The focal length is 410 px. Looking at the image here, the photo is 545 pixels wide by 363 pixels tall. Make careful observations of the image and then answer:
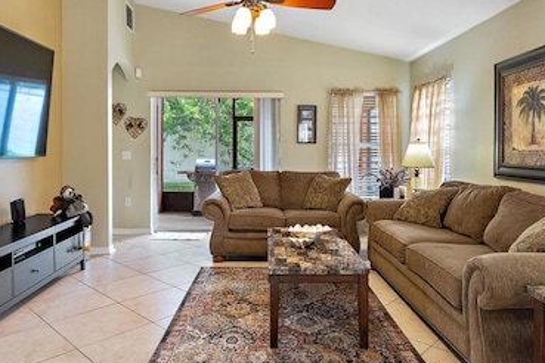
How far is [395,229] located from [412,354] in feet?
4.37

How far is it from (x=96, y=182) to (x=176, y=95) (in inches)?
67.1

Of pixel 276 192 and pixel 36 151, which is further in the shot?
pixel 276 192

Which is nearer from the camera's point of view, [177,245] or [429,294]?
[429,294]

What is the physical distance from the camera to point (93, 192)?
4756mm

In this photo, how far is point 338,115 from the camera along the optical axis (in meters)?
5.87

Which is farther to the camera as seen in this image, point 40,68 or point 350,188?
point 350,188

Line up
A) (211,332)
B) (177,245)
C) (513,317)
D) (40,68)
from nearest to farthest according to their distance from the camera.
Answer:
(513,317)
(211,332)
(40,68)
(177,245)

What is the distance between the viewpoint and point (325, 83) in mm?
5867

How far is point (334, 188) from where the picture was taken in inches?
195

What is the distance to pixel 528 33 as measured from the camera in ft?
11.0

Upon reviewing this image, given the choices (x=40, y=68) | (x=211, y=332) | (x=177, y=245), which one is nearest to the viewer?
(x=211, y=332)

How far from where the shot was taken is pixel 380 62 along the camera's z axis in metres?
5.89

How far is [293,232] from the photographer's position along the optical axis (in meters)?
3.69

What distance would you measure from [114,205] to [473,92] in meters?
4.78

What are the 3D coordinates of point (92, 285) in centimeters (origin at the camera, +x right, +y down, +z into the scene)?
(-164, 93, 381)

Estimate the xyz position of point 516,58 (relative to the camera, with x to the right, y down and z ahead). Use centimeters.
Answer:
(206, -106, 344)

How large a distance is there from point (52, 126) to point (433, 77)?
4.57m

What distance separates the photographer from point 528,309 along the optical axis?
215 cm

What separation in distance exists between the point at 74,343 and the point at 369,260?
2.90 m

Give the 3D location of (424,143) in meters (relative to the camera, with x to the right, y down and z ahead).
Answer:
(1.81, -0.47, 4.91)

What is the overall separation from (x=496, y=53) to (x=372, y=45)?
193cm

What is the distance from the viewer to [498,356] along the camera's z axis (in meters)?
2.18
